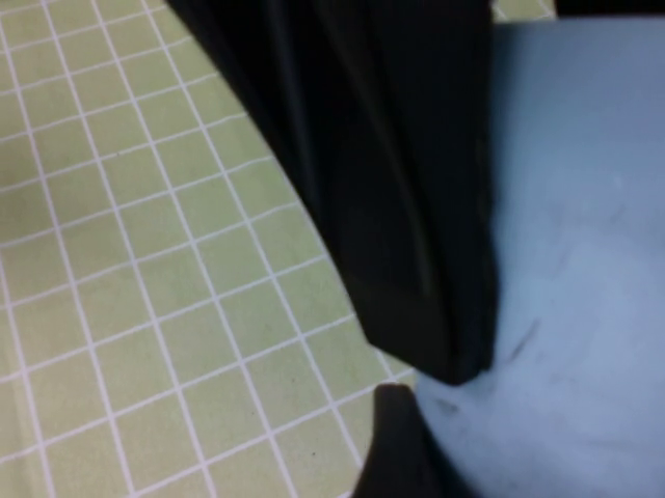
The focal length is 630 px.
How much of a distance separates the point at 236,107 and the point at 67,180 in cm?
14.2

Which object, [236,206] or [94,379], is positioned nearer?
[94,379]

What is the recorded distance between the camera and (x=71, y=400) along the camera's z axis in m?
0.38

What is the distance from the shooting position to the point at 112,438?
369mm

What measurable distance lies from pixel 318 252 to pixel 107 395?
0.16 metres

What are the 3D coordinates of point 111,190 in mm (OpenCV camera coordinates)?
(-156, -50, 464)

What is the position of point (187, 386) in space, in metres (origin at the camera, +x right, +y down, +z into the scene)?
(-0.084, 0.079, 0.386)

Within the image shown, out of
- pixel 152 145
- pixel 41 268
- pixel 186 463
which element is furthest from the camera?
pixel 152 145

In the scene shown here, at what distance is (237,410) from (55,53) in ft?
1.18

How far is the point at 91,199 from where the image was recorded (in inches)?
18.10

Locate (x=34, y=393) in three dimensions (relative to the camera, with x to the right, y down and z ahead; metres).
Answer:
(-0.175, 0.082, 0.383)

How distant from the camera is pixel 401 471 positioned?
84mm

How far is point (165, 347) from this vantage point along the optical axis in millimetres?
399

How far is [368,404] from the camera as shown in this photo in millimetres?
382

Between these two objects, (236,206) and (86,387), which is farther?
(236,206)

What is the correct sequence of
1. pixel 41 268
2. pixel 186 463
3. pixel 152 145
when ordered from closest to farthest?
1. pixel 186 463
2. pixel 41 268
3. pixel 152 145

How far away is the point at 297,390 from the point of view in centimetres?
38.5

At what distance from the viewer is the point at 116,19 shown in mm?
566

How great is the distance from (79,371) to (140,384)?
0.04 metres

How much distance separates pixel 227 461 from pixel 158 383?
0.214 feet

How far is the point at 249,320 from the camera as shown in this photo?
16.14 inches

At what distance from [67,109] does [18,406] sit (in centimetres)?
24.5

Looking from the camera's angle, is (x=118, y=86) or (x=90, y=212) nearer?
(x=90, y=212)
